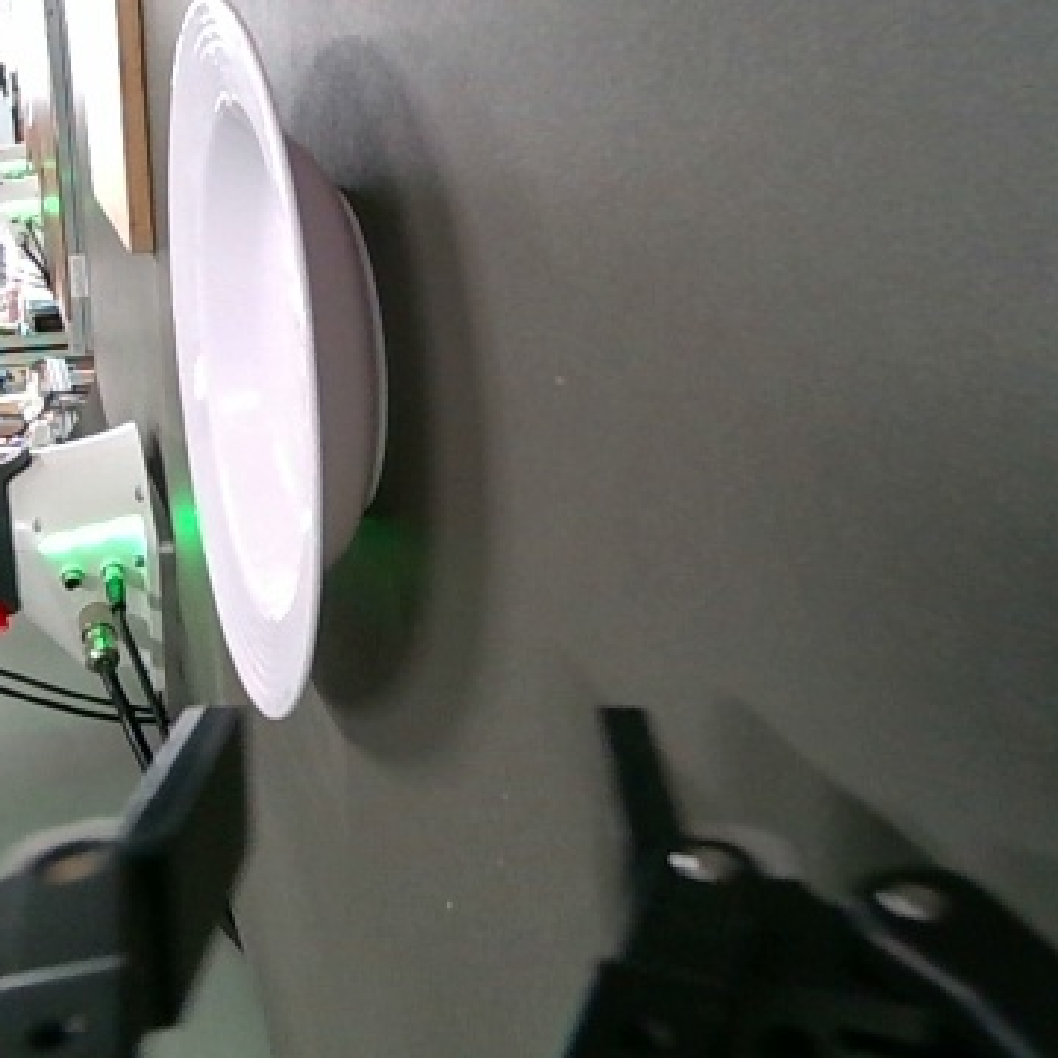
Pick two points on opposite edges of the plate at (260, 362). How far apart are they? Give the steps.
True size ≈ 15.8 cm
Opposite edges: (256, 50), (305, 686)
Size in pixels = √((305 − 256)² + (686 − 50)²) = 638 px
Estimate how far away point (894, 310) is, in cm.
13.3
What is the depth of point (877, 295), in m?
0.136
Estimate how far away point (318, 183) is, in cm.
30.5
